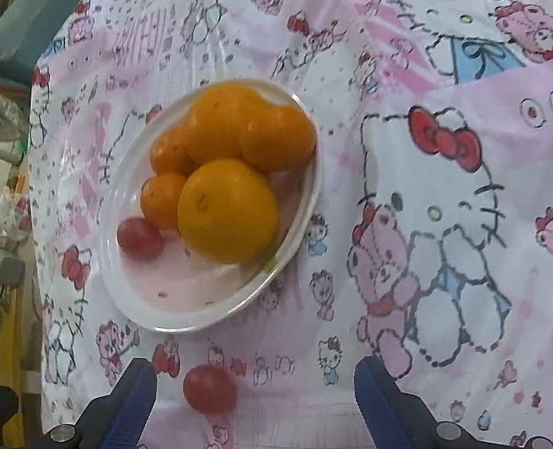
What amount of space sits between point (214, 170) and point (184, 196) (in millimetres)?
23

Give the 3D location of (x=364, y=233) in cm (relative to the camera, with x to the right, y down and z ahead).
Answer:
(4.5, 0.4, 17.7)

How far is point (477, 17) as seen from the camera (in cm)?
18.3

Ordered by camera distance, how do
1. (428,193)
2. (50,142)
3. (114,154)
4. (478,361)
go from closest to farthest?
(478,361) < (428,193) < (114,154) < (50,142)

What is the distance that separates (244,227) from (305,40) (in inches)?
6.89

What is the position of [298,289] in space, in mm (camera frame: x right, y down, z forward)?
(13, 37, 195)

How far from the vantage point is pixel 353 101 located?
21.4 centimetres

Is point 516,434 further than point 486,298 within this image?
No

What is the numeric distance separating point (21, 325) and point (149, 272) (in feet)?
5.036

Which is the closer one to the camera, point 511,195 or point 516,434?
point 516,434

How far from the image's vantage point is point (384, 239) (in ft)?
0.541

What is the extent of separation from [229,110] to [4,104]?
76.9 cm

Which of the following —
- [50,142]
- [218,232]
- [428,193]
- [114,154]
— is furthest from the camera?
[50,142]

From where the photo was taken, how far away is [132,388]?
89 millimetres

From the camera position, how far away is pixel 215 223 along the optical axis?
0.185 metres

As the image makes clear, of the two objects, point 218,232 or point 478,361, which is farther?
point 218,232

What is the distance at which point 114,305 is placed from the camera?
265 millimetres

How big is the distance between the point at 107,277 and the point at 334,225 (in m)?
0.181

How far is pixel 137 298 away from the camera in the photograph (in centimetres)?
24.0

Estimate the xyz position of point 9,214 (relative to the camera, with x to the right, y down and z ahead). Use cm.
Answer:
(-148.9, -11.7, 154.9)

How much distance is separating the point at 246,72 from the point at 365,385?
0.257 meters

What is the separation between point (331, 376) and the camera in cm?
16.6

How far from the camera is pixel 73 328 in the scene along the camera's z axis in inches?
10.67
